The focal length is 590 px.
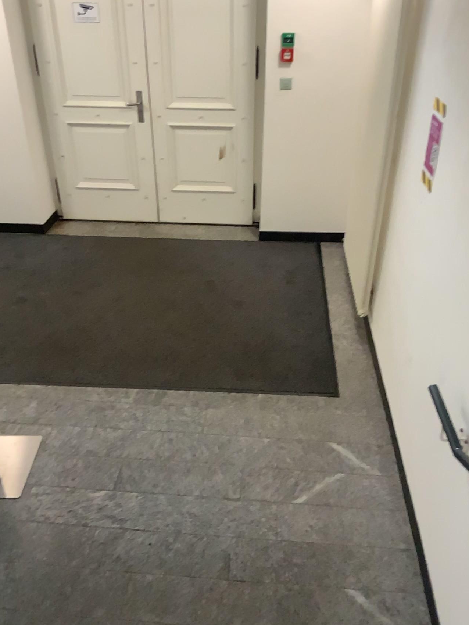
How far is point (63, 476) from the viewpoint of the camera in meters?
2.85

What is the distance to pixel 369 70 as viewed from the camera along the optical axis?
378 centimetres

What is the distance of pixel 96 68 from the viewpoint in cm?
466

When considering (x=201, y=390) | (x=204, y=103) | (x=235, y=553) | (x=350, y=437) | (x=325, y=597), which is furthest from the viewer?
(x=204, y=103)

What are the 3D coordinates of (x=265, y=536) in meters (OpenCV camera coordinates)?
(0.13, 0.98, 2.58)

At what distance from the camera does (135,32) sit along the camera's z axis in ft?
14.7

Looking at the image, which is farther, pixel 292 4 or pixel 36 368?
pixel 292 4

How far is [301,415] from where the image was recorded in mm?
3206

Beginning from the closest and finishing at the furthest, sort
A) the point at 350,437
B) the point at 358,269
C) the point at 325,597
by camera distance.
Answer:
1. the point at 325,597
2. the point at 350,437
3. the point at 358,269

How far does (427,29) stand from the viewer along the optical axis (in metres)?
2.67

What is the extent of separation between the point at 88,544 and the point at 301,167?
326 centimetres

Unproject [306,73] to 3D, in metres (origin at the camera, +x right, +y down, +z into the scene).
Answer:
(0.53, -1.76, 4.28)

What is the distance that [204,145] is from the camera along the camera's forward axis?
490 centimetres

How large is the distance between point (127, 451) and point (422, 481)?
1.42 meters

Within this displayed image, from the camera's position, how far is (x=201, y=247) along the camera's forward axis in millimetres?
4873

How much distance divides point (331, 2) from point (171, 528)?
3.56 metres

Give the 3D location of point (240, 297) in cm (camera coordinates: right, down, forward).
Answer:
(4, -11, 421)

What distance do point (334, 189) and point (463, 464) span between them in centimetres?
325

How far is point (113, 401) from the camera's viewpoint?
10.8 ft

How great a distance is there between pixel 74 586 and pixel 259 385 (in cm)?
147

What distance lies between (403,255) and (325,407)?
93cm

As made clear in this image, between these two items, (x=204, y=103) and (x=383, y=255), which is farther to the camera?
(x=204, y=103)

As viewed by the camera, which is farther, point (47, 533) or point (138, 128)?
point (138, 128)
